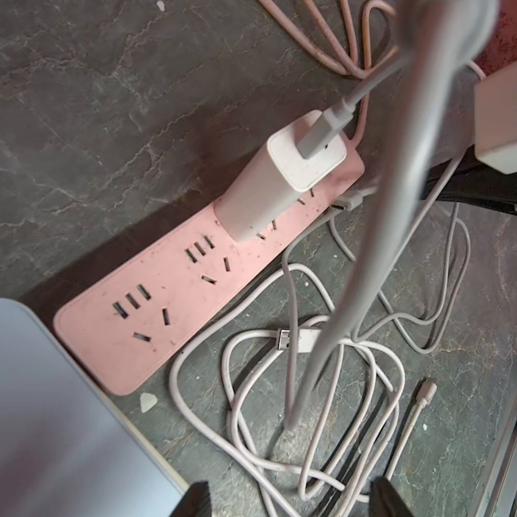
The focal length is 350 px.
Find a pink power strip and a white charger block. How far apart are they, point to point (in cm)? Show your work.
Pink power strip: pixel (137, 315), depth ≈ 15.9 cm
White charger block: pixel (280, 175), depth ≈ 14.7 cm
Difference across the image ≈ 8.5 cm
Depth difference = 15.9 − 14.7 = 1.2 cm
Total distance = √(difference across the image² + depth difference²) = √(8.5² + 1.2²) = 8.6 cm
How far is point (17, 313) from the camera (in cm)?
13.1
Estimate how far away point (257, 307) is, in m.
0.226
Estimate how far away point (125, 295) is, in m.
0.159
